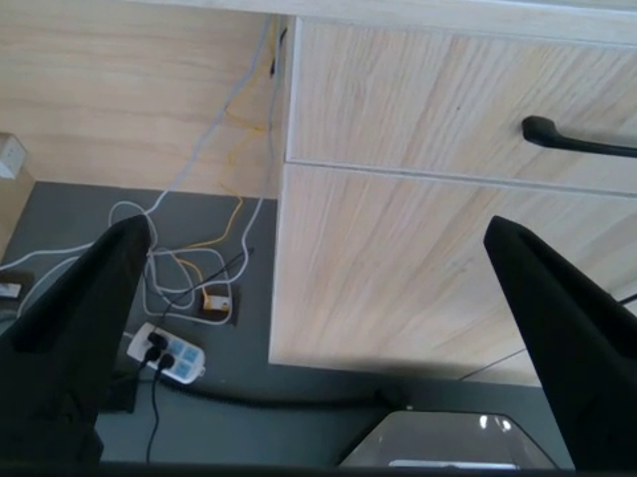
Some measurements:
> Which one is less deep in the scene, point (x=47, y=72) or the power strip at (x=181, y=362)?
Point (x=47, y=72).
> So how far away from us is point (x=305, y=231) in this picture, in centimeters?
Depth: 44 centimeters.
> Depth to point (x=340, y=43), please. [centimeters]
It's about 25 centimeters away.
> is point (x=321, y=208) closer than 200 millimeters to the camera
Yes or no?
No.
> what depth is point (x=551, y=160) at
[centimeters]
Maybe 34 centimeters.
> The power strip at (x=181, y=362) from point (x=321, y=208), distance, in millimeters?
Close to 687 millimeters.
